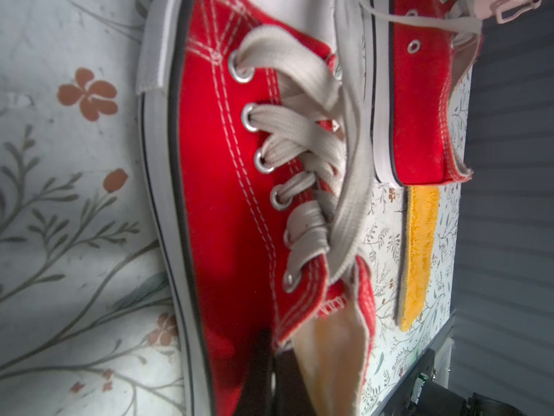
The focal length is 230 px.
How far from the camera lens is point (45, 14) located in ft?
0.24

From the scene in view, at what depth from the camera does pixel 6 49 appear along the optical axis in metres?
0.07

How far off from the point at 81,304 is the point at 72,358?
19mm

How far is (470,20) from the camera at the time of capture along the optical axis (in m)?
0.16

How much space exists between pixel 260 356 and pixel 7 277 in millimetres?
85

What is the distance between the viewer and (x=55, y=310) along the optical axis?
80mm

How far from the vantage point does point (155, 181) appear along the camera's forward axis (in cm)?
8.3

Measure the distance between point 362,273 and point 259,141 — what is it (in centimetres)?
5.7

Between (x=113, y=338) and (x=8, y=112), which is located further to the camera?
(x=113, y=338)

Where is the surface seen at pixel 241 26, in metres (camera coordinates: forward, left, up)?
(0.081, 0.012, 0.059)

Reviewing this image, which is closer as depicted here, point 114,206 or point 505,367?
point 114,206

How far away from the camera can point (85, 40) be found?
80mm

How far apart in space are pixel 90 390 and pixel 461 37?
0.29m

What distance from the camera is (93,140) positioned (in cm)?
8.4

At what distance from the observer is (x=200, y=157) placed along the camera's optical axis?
3.27 inches

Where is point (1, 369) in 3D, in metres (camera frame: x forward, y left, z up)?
(0.072, 0.089, -0.049)

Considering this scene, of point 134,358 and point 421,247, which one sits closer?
point 134,358

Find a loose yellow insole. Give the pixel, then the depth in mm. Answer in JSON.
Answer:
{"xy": [419, 252], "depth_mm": 302}
